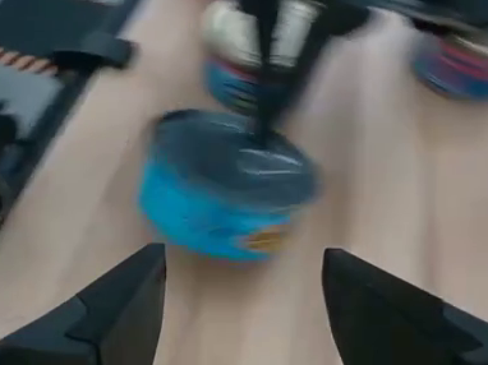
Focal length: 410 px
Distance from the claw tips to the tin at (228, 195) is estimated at 7.4 cm.
